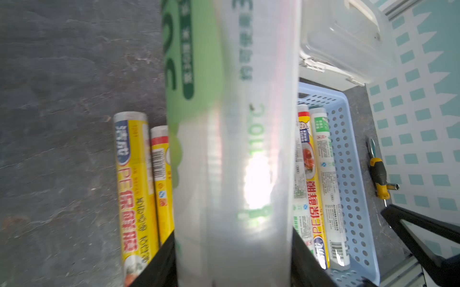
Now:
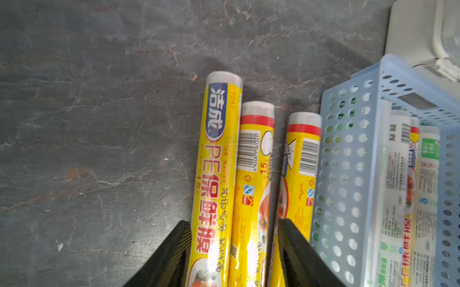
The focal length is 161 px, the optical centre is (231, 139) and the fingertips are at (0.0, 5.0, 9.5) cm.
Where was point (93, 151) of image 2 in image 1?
[22, 199]
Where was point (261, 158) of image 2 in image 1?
[168, 167]
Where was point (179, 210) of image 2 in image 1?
[112, 227]
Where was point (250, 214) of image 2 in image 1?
[166, 212]
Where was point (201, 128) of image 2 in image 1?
[115, 157]
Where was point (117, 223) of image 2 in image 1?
[55, 252]
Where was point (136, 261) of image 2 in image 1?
[79, 278]
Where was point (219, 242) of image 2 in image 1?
[140, 239]
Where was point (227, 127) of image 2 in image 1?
[133, 152]
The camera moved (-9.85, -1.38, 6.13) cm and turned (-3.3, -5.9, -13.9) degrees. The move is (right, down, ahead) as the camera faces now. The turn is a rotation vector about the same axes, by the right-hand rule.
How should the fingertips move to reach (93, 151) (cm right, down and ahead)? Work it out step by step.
Same point in image 1: (22, 199)
Lens distortion: small
Corrected for the turn = (22, 199) rotated by (3.3, 5.9, 13.9) degrees = (57, 139)
Shift in x = 57 - 93 = -36 px
Pixels from centre = 57 - 231 = -174 px
Depth = (focal length · move right - pixels from centre · move ahead) / shift = (161 · (-9.85) - (-174) · 6.13) / (-36) = (-1585.85 - (-1066.62)) / (-36) = -519.23 / (-36) = 14.4 cm
Right of the camera = (x - centre x) · depth / focal length = (93 - 231) · 14.4 / 161 = -12.3 cm
Down from the camera = (y - centre y) · depth / focal length = (151 - 139) · 14.4 / 161 = 1.1 cm
From the fingertips = (right, down, depth) - fingertips = (-12.3, 1.1, 14.4) - (0.0, 5.0, 9.5) = (-12.3, -3.9, 4.9) cm
Would closing now pinch that exact spot? no
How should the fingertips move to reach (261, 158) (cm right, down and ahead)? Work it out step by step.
Same point in image 1: (168, 167)
Lens distortion: small
Corrected for the turn = (168, 167) rotated by (3.3, 5.9, 13.9) degrees = (183, 143)
Shift in x = 183 - 261 = -78 px
Pixels from centre = 183 - 231 = -48 px
Depth = (focal length · move right - pixels from centre · move ahead) / shift = (161 · (-9.85) - (-48) · 6.13) / (-78) = (-1585.85 - (-294.24)) / (-78) = -1291.61 / (-78) = 16.6 cm
Right of the camera ≈ 3.1 cm
Down from the camera ≈ 1.8 cm
From the fingertips = (right, down, depth) - fingertips = (3.1, 1.8, 16.6) - (0.0, 5.0, 9.5) = (3.1, -3.2, 7.1) cm
Would closing now pinch that exact spot? no
